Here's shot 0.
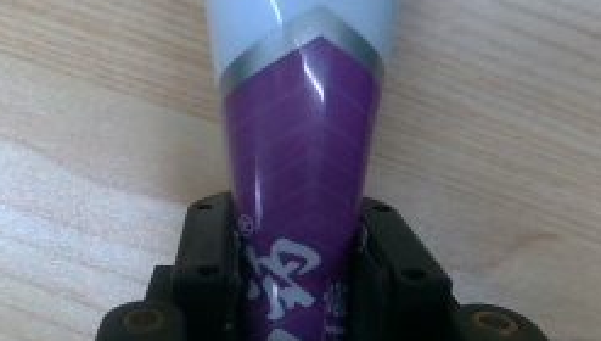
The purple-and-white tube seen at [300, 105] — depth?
It's roughly 7.9 cm from the lens.
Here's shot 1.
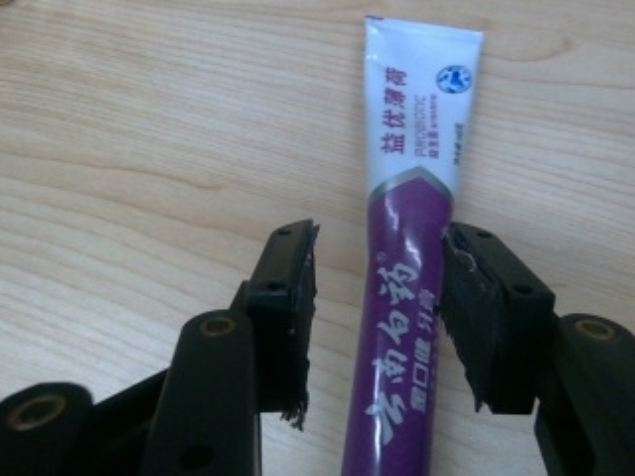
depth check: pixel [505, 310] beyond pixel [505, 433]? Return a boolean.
false
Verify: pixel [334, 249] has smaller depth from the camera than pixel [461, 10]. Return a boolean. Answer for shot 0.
true
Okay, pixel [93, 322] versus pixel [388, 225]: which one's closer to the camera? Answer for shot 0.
Pixel [388, 225] is closest.
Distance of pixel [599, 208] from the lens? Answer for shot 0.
It's roughly 12.3 cm from the lens.
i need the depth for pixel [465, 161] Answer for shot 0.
The depth is 11.8 cm.
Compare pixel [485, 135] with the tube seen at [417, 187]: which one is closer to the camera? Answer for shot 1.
The tube seen at [417, 187] is closest.
